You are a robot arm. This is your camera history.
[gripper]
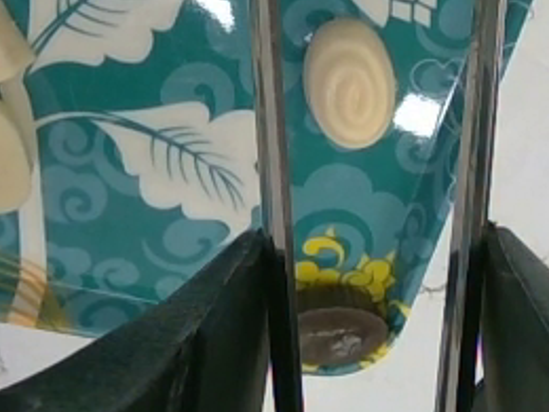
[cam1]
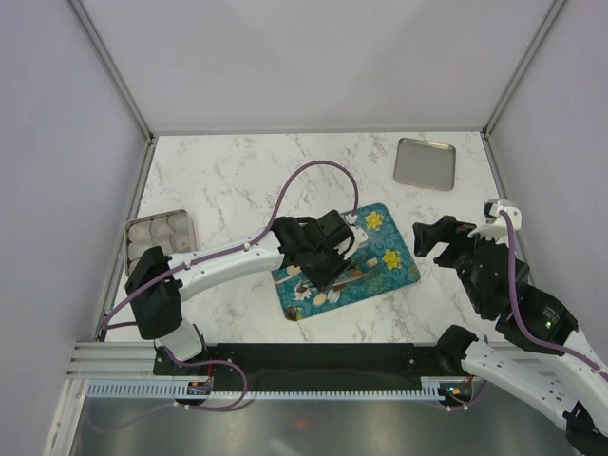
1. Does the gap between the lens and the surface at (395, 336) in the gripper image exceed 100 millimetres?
Yes
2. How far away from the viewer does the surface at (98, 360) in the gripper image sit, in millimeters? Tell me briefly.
The depth is 92 millimetres.
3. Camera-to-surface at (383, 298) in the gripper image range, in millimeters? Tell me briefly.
Depth: 282 millimetres.
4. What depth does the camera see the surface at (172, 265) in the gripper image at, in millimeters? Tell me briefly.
The depth is 278 millimetres.
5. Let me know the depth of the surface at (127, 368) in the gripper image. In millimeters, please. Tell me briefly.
Looks like 88 millimetres.
